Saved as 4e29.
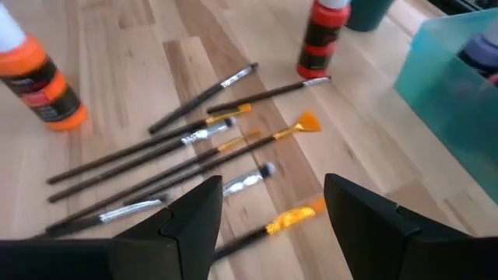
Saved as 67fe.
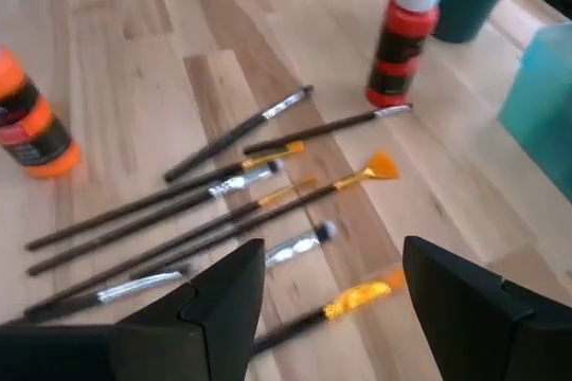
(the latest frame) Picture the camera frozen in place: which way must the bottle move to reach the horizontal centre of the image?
Right.
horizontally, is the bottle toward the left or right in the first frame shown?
Left.
